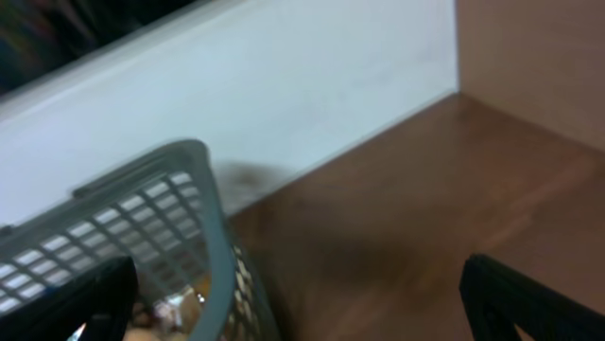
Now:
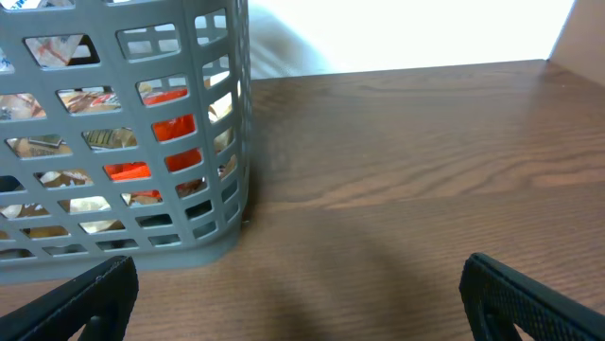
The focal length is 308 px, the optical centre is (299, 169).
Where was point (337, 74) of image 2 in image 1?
[303, 175]
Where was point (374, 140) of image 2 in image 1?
[356, 248]
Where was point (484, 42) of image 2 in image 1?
[405, 102]
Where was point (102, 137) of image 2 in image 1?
out of view
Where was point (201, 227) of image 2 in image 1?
out of view
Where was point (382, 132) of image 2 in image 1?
[358, 235]
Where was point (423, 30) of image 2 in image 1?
[355, 117]
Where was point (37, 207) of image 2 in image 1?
out of view
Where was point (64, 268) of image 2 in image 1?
out of view
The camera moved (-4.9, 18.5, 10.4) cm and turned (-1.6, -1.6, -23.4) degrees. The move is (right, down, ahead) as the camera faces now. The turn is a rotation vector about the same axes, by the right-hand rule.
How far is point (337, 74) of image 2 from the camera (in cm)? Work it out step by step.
Same point in image 1: (303, 175)
Lens distortion: small
With the camera's turn undone = (303, 175) rotated by (1.6, 1.6, 23.4) degrees = (310, 169)
Disparity in y = 169 - 74 = 95 px
Pixels from centre = 169 - 169 = 0 px
Depth = (focal length * move down - pixels from centre * move ahead) / disparity = (308 * 18.5 - 0 * 10.4) / 95 = (5698 - 0) / 95 = 5698 / 95 = 60.0 cm
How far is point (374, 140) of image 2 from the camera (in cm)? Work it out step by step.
Same point in image 1: (356, 248)
Lens distortion: small
With the camera's turn undone = (356, 248) rotated by (1.6, 1.6, 23.4) degrees = (330, 257)
Disparity in y = 257 - 140 = 117 px
Pixels from centre = 257 - 169 = 88 px
Depth = (focal length * move down - pixels from centre * move ahead) / disparity = (308 * 18.5 - 88 * 10.4) / 117 = (5698 - 915.2) / 117 = 4782.8 / 117 = 40.9 cm
